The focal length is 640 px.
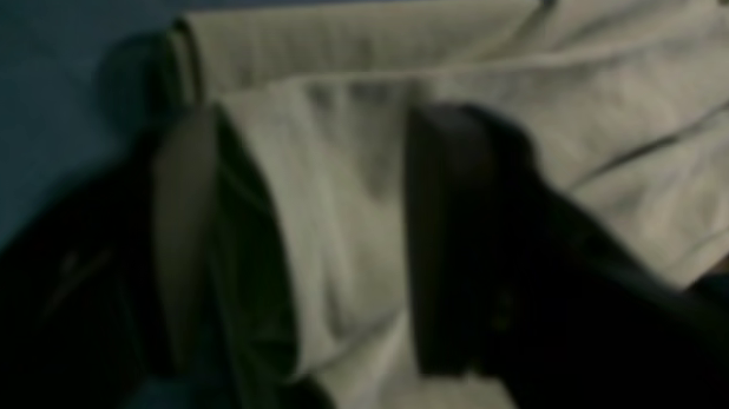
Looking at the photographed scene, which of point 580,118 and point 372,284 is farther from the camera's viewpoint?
point 580,118

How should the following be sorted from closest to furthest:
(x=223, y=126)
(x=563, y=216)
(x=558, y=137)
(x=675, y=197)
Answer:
(x=563, y=216) < (x=223, y=126) < (x=558, y=137) < (x=675, y=197)

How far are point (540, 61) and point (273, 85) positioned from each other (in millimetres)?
136

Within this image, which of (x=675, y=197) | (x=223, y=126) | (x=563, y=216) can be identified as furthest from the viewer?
(x=675, y=197)

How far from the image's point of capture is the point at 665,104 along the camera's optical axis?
14.12 inches

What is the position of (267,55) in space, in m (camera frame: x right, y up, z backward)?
(-0.029, 0.043, -0.186)

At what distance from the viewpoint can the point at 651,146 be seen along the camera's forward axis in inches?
14.00

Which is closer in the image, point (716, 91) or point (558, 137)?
point (558, 137)

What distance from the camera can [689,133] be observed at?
387 mm

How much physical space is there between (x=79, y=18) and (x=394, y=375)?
144mm

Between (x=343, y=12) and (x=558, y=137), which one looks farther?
(x=558, y=137)

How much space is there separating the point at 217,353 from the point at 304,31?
9.9 centimetres

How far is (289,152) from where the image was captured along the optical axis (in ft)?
0.583

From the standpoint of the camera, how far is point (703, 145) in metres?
0.400

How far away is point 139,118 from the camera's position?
0.163 m

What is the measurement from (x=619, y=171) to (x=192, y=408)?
0.811ft

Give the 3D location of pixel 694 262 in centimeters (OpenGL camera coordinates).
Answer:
(19.5, -3.4, -39.1)

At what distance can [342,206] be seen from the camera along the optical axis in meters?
0.187

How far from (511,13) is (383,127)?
0.094 metres

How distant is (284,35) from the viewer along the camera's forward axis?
0.624ft

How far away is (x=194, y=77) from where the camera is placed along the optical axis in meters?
0.170

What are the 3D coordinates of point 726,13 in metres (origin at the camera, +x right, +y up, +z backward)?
(0.232, 0.123, -0.425)
